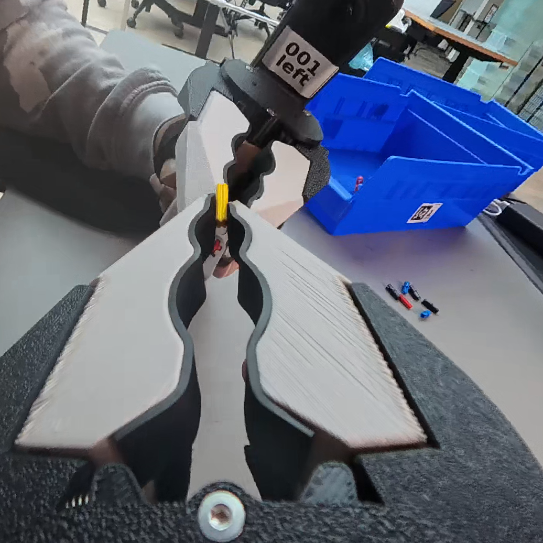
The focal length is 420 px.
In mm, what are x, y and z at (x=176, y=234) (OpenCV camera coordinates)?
(-27, -11, 111)

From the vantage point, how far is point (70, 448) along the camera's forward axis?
0.204 feet

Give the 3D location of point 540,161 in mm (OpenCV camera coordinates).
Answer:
(453, -195, 775)

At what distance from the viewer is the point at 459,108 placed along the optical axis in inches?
34.96

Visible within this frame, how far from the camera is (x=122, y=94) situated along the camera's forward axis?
30.9cm

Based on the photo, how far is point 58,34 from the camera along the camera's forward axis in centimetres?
30.6

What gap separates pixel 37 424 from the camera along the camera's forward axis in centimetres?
6.4

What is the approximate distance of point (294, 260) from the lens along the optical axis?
0.345ft

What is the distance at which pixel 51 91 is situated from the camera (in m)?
0.311

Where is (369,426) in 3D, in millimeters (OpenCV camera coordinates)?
(14, 24, 70)

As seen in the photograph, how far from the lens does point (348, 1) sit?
214mm

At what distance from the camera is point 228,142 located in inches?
7.31
